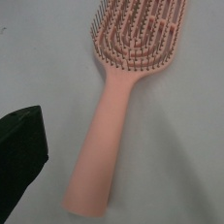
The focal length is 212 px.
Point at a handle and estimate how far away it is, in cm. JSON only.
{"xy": [106, 141], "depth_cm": 14.7}
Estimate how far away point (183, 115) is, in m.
0.176
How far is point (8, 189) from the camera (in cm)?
6.1
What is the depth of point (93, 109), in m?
0.178
